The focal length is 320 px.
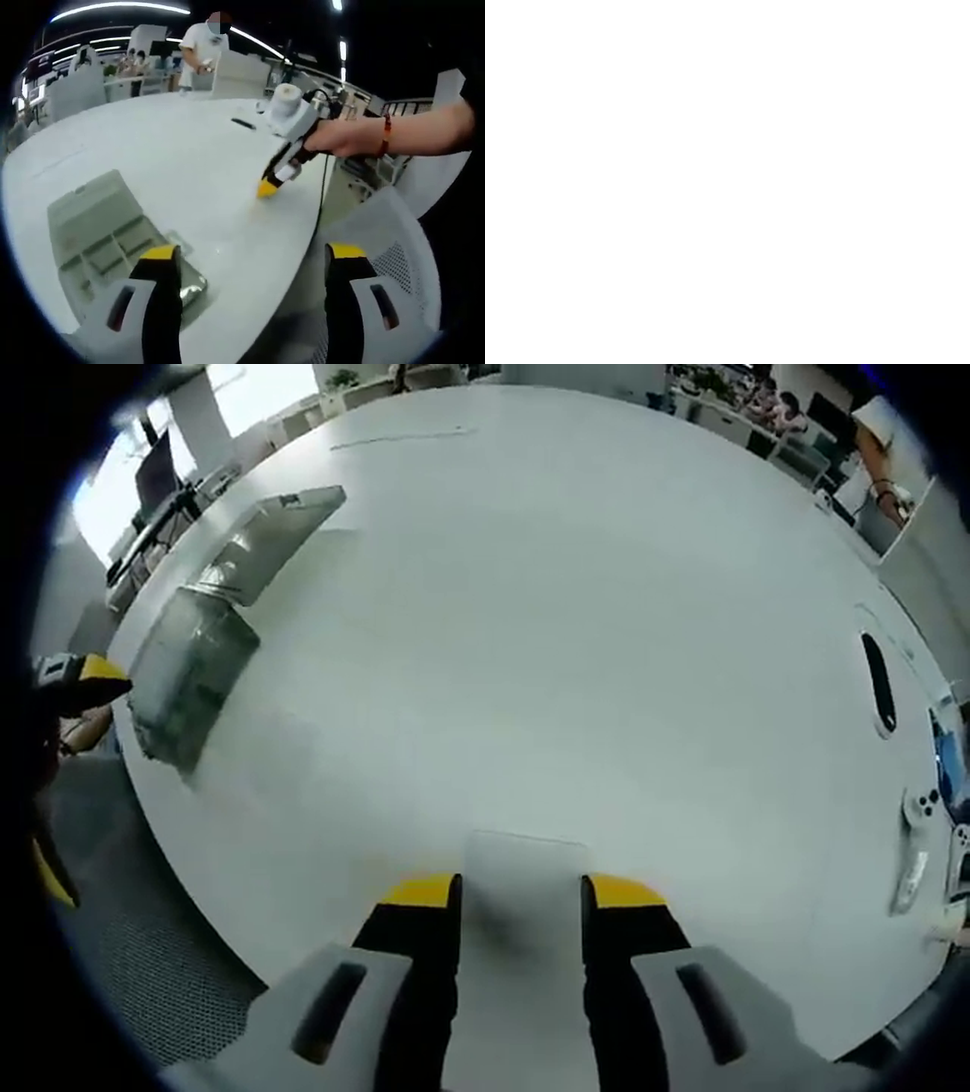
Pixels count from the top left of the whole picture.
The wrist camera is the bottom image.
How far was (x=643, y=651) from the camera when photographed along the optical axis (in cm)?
16.1

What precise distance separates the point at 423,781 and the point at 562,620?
0.111m

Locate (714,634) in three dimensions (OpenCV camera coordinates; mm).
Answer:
(129, -62, 166)

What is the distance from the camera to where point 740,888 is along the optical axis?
0.383ft

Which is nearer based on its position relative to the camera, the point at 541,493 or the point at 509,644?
the point at 509,644

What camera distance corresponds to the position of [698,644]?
6.43 inches

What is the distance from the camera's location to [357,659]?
0.162 metres

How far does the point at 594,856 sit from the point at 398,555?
22.2cm

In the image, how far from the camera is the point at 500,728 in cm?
14.7

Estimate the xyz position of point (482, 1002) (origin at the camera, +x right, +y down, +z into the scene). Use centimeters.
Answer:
(-1.2, 11.9, 10.4)

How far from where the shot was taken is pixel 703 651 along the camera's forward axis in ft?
0.530

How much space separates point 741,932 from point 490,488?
36.6 centimetres

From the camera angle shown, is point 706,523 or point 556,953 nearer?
point 556,953

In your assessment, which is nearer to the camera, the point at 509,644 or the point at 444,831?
the point at 444,831

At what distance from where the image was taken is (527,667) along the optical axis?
157 millimetres

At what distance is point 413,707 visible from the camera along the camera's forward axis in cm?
15.1

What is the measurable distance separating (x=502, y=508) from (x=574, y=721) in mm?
187
